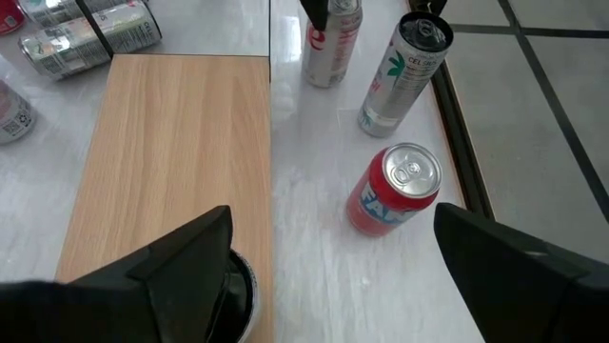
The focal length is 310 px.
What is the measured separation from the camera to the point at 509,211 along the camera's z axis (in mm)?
1336

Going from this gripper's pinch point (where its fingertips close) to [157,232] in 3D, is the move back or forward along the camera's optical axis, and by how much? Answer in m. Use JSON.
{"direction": "forward", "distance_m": 0.192}

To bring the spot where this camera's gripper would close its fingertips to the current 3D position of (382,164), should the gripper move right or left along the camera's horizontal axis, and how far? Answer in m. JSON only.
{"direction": "right", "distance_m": 0.057}

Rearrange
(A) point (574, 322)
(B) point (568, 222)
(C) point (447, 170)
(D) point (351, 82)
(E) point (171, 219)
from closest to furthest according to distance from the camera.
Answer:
(A) point (574, 322), (E) point (171, 219), (C) point (447, 170), (D) point (351, 82), (B) point (568, 222)

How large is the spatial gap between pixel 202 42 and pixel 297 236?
13.01 inches

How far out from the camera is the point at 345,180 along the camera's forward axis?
39.7 centimetres

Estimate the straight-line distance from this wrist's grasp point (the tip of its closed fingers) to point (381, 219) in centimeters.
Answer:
20.9

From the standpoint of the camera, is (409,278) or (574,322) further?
(409,278)

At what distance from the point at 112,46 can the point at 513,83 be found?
6.261 ft

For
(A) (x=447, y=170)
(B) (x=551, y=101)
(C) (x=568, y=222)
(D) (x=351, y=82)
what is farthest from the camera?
(B) (x=551, y=101)

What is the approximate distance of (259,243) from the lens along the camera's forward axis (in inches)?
12.05

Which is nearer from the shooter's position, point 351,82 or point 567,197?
point 351,82

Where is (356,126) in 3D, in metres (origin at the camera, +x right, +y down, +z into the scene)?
(0.071, -0.063, 0.434)

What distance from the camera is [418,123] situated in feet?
1.466

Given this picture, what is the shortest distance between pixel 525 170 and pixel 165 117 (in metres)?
1.613

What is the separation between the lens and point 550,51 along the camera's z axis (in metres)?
1.819

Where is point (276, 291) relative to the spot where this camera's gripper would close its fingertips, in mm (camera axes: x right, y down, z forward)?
(-42, 110, 223)

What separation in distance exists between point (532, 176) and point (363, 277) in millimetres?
1468

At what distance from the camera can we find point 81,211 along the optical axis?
301mm

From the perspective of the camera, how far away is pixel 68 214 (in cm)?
34.2

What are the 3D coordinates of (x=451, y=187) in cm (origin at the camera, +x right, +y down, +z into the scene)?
(19.3, 2.1, 40.8)

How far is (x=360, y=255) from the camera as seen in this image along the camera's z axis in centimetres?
35.8

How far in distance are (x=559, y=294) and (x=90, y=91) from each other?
0.507 m

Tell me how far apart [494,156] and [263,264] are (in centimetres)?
149.3

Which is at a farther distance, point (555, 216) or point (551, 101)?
point (551, 101)

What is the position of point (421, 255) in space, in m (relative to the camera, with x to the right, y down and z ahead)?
(0.136, 0.100, 0.364)

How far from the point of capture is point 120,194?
0.312 m
